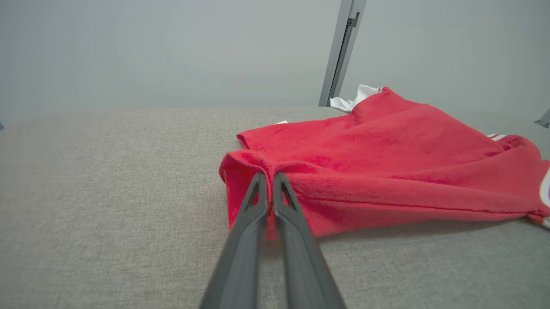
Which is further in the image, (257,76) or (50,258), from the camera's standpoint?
(257,76)

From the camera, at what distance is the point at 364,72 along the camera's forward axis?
64.1cm

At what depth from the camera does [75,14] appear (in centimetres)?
43.9

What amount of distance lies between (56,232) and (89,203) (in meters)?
0.029

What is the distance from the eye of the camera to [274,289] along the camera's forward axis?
0.418 ft

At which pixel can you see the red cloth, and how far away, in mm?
(386, 163), 217 mm

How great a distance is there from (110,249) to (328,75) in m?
0.646

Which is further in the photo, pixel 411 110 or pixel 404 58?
pixel 404 58

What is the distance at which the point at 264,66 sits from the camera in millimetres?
578

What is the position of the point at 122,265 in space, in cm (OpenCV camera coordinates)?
(-9.7, 6.5, 13.2)

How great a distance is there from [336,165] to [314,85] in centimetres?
50.1

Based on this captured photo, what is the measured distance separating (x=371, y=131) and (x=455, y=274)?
0.153m

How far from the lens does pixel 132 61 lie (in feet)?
1.700

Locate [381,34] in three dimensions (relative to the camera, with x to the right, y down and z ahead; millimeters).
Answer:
(301, -366, 579)

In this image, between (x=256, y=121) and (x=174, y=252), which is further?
(x=256, y=121)

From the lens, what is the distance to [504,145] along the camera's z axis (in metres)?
0.255

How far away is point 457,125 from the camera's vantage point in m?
0.264

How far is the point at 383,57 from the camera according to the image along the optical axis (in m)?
0.619
